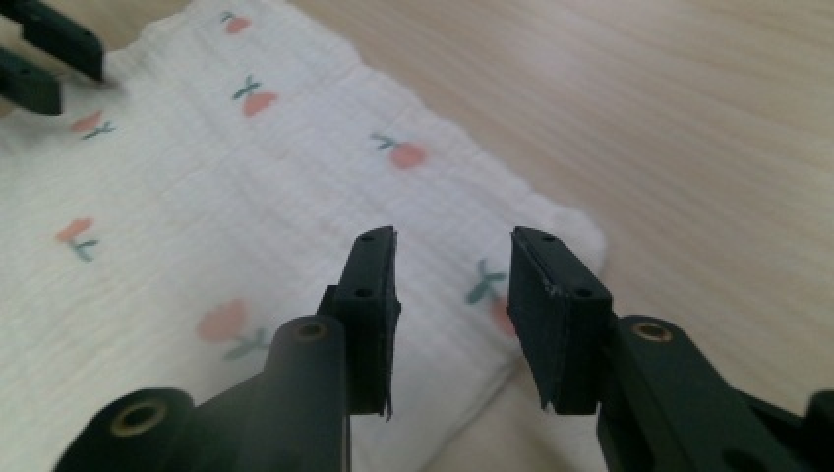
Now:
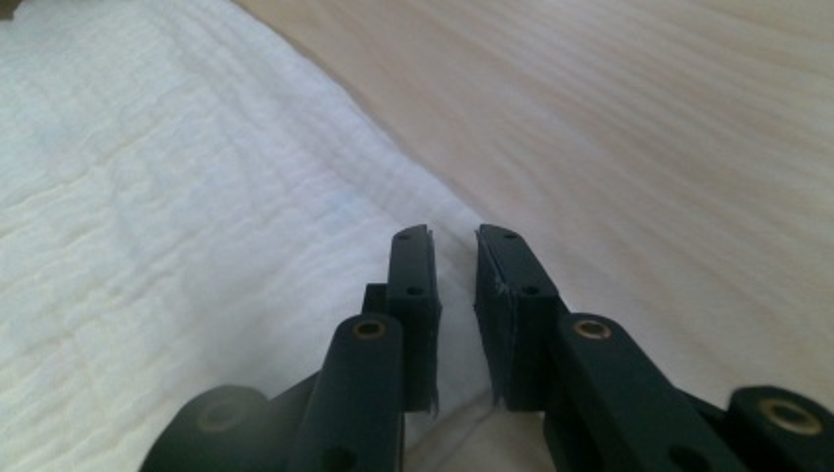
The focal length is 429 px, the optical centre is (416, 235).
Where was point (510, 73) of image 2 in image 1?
[529, 150]
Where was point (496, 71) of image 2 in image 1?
[516, 148]
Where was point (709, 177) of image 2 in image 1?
[719, 258]
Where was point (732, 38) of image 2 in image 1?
[733, 124]
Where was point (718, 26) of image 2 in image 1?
[720, 112]
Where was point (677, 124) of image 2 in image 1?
[687, 205]
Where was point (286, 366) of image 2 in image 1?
hidden
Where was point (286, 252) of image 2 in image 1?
hidden
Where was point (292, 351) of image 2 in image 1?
hidden
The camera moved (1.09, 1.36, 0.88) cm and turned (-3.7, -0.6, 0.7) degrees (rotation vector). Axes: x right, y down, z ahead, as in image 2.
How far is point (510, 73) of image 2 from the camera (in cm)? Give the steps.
Same point in image 1: (529, 150)
Lens distortion: small
Corrected for the turn = (529, 150) rotated by (3.7, 0.6, -0.7) degrees = (534, 119)
Disparity in y = 119 - 73 = 46 px
Pixels from centre = 119 - 235 = -116 px
Depth = (focal length × move down - pixels from centre × move ahead) / disparity = (429 × 1.36 - (-116) × 0.88) / 46 = (583.44 - (-102.08)) / 46 = 685.52 / 46 = 14.9 cm
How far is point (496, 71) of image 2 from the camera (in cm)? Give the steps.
Same point in image 1: (516, 148)
Lens distortion: small
Corrected for the turn = (516, 148) rotated by (3.7, 0.6, -0.7) degrees = (521, 117)
Disparity in y = 117 - 71 = 46 px
Pixels from centre = 117 - 235 = -118 px
Depth = (focal length × move down - pixels from centre × move ahead) / disparity = (429 × 1.36 - (-118) × 0.88) / 46 = (583.44 - (-103.84)) / 46 = 687.28 / 46 = 14.9 cm
